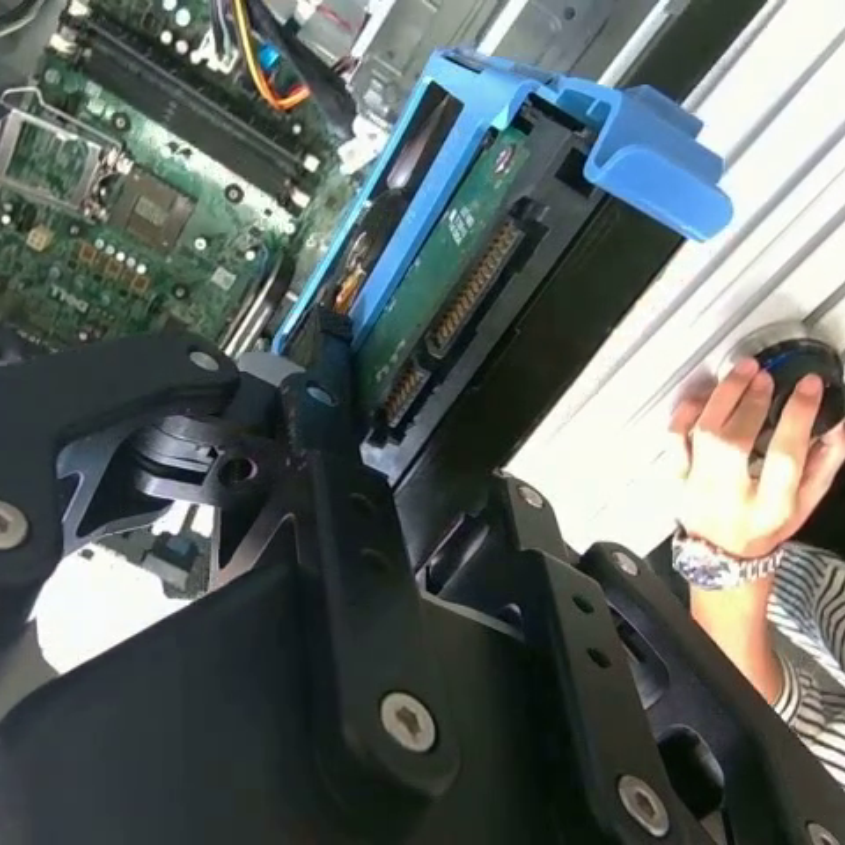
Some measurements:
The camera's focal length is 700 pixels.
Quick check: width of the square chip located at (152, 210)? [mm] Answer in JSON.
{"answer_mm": 43}
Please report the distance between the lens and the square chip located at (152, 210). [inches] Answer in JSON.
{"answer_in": 16.8}
